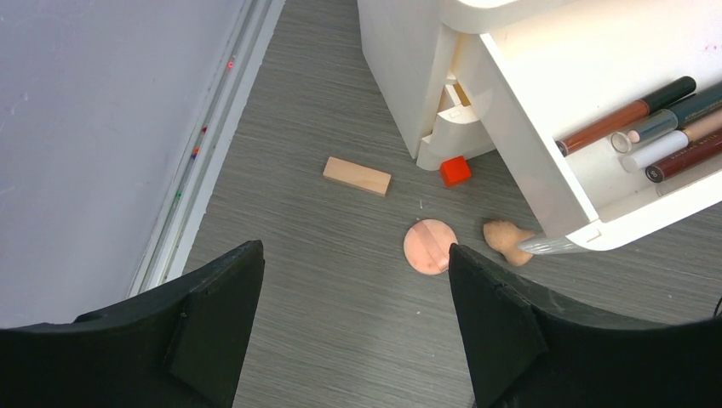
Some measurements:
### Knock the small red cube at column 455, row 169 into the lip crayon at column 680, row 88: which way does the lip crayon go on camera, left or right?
right

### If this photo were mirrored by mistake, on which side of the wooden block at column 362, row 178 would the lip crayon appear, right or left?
left

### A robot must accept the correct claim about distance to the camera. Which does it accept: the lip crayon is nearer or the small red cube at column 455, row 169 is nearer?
the lip crayon is nearer

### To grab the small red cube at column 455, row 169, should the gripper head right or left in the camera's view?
right

